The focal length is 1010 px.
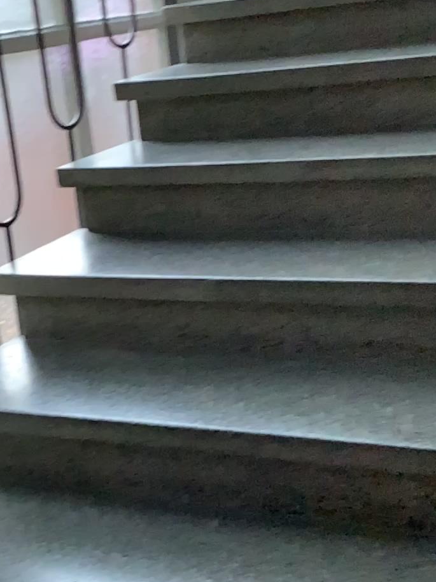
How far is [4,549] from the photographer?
1.61 metres

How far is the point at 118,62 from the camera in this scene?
300 centimetres

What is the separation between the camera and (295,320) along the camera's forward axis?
1.89 m

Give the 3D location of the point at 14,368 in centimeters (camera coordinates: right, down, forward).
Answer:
(-40, 15, 195)

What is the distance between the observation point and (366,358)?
1.82 metres

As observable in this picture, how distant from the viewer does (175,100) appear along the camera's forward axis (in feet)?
8.07

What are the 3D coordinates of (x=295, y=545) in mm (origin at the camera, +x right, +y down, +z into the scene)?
(117, 385, 1552)

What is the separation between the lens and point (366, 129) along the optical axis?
7.15ft

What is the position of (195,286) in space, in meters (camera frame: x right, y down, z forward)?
(-0.04, -0.01, 1.90)

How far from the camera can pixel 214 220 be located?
7.29ft

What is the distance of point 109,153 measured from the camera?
2.52 metres

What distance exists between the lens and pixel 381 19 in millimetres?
2568
